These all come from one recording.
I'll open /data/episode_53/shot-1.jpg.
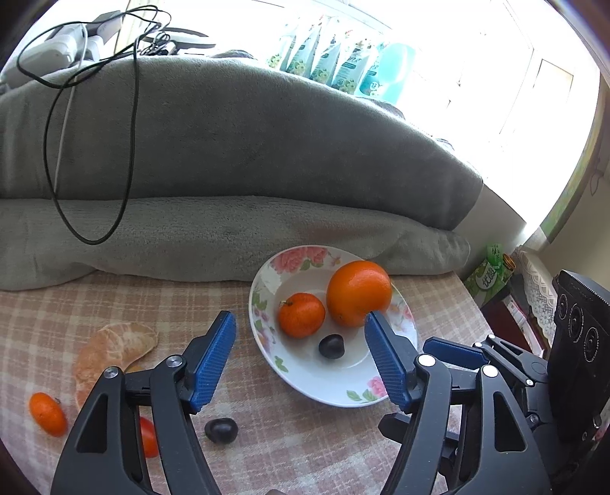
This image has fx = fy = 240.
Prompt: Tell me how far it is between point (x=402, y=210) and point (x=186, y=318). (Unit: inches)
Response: 12.1

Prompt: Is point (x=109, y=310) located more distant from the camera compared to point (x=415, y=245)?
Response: No.

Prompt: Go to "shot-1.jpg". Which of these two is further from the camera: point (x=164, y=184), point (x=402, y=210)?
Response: point (x=402, y=210)

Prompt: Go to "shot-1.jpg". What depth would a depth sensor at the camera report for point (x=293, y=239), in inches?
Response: 9.8

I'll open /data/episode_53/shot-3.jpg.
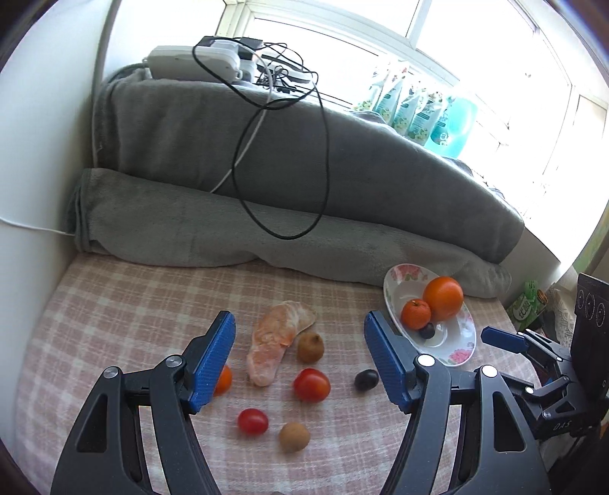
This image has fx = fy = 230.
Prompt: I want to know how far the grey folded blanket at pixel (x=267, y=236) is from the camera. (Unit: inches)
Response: 10.3

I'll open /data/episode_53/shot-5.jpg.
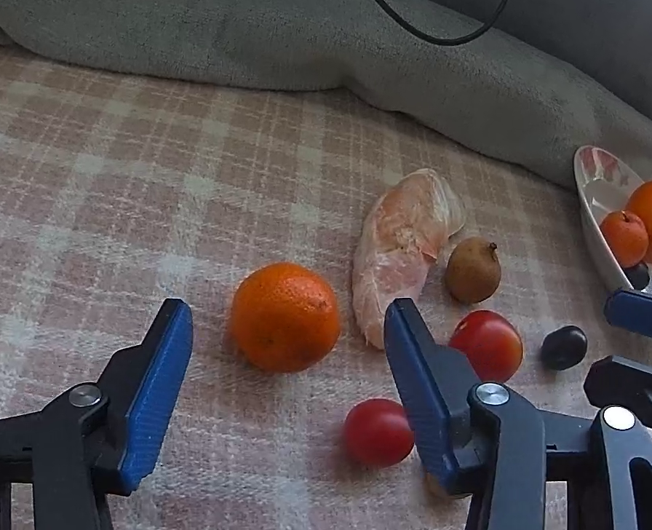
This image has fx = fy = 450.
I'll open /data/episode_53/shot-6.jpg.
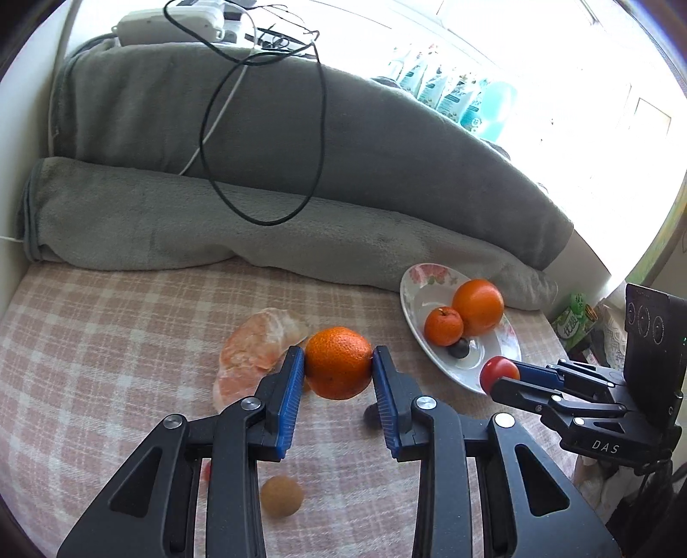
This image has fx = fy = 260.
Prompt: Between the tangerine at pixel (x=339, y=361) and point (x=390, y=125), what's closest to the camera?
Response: tangerine at pixel (x=339, y=361)

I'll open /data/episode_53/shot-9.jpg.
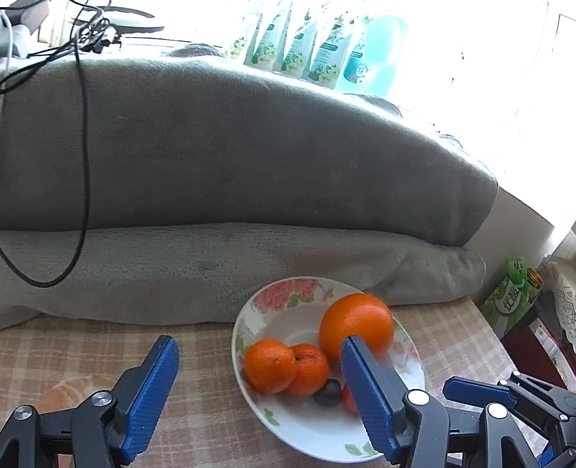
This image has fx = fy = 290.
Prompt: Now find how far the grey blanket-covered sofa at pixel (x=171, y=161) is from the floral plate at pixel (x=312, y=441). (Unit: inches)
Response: 8.8

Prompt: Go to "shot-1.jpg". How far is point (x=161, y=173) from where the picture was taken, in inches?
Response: 7.0

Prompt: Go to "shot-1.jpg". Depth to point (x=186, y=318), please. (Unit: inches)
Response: 7.5

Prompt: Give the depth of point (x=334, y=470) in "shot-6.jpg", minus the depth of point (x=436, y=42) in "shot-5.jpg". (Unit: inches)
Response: -2.0

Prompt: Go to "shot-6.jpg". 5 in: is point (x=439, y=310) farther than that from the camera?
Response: Yes.

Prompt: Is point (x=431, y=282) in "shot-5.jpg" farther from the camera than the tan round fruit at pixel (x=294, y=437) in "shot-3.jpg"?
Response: Yes.

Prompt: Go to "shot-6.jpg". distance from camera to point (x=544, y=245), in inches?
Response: 15.0

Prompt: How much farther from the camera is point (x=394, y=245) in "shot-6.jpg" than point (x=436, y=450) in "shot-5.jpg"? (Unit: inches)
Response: 7.5

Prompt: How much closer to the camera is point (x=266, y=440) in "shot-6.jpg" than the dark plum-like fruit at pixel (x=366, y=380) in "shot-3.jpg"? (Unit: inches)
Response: 5.1

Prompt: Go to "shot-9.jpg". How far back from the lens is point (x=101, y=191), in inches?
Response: 7.4

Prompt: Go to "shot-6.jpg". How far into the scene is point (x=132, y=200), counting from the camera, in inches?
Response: 7.0

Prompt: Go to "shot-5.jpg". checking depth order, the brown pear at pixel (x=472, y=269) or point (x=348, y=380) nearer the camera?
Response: point (x=348, y=380)

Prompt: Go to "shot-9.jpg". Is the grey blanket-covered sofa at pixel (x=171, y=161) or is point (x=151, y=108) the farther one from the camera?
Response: grey blanket-covered sofa at pixel (x=171, y=161)

